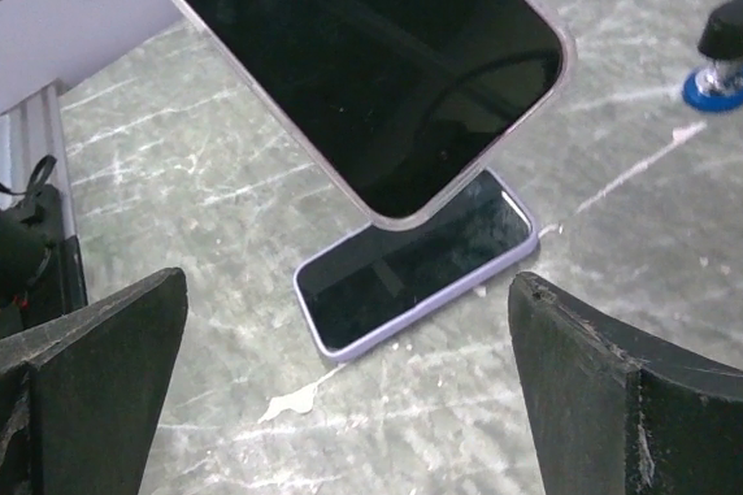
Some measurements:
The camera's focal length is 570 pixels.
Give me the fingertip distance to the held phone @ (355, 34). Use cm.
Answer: 7.1 centimetres.
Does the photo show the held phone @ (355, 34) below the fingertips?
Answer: No.
